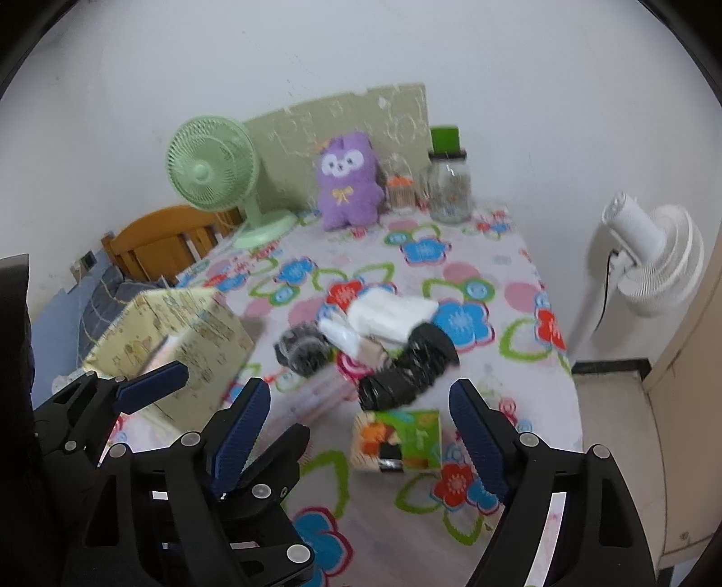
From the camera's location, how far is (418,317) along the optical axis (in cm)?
30.0

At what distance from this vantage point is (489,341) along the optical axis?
11.10 inches

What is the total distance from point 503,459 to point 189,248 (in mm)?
1114

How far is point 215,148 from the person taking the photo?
405 millimetres

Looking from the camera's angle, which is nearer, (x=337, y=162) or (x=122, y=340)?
(x=122, y=340)

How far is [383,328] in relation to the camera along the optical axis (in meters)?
0.297

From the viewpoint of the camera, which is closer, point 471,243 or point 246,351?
point 246,351

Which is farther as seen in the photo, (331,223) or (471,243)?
(331,223)

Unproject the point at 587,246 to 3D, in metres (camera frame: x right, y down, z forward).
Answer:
(0.620, -0.170, 0.551)

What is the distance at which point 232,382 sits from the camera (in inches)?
11.96

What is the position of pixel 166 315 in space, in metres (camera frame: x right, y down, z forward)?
(-0.286, 0.009, 0.343)

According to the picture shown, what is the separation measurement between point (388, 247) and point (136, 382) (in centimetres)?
42.3

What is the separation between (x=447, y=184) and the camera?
44.8cm

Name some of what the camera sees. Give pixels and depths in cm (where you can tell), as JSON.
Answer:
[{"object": "black rolled cloth", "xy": [409, 370], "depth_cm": 24.4}, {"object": "small tissue pack", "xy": [400, 440], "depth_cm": 19.8}, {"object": "grey-black roll", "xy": [300, 348], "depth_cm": 28.0}, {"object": "yellow patterned box", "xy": [181, 334]}, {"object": "white folded cloth", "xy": [393, 316], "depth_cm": 30.2}, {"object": "purple plush toy", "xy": [348, 181], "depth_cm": 51.3}]

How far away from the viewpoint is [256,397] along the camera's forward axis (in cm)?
10.0

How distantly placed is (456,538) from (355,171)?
1.911ft

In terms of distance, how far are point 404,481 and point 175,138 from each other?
65.9 centimetres

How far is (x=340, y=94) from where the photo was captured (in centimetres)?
48.2
